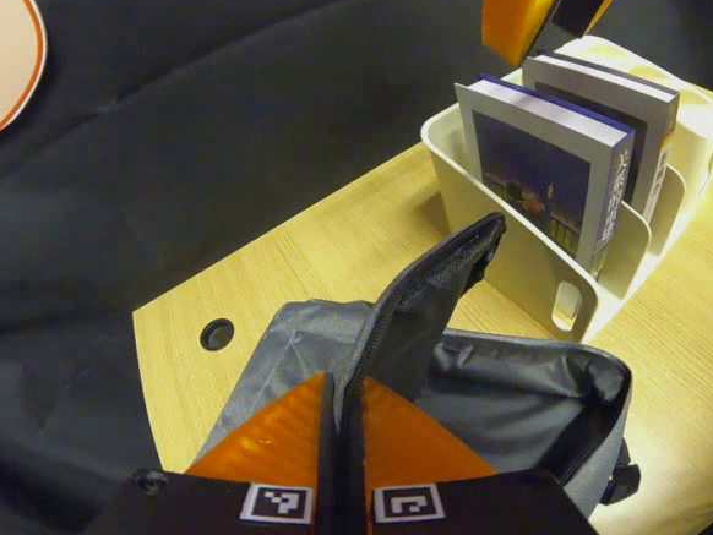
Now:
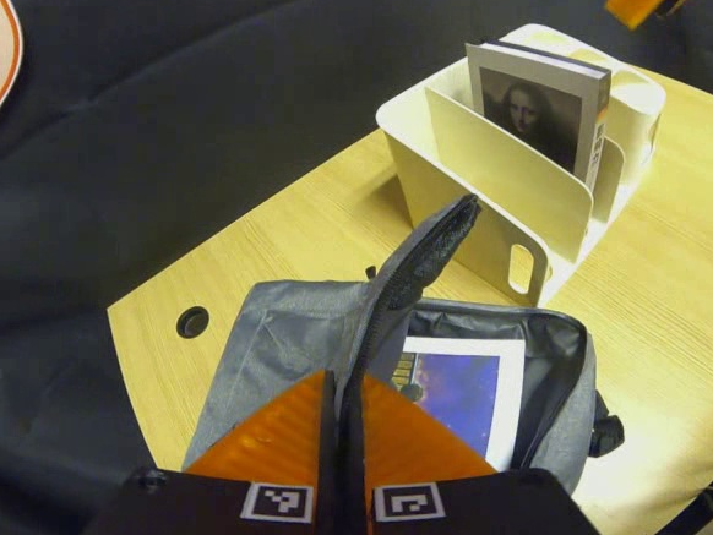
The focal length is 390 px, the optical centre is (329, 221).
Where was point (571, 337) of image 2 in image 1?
[614, 380]
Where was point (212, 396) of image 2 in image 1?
[229, 409]
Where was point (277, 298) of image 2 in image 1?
[307, 319]
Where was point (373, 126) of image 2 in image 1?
[415, 140]
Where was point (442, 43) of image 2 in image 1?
[495, 53]
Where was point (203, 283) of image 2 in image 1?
[232, 295]
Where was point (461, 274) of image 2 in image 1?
[500, 304]
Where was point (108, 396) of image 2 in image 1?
[125, 400]
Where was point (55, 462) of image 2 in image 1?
[65, 459]
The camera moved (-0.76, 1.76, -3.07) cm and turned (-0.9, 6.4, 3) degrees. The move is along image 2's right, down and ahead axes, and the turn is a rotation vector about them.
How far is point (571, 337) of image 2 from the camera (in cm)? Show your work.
Match in image 1: (614, 380)
Lens distortion: too large to triangulate
Depth by eye ~ 31.3 cm
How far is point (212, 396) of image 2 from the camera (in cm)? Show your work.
Match in image 1: (229, 409)
Lens distortion: too large to triangulate
Depth by eye ~ 40.3 cm
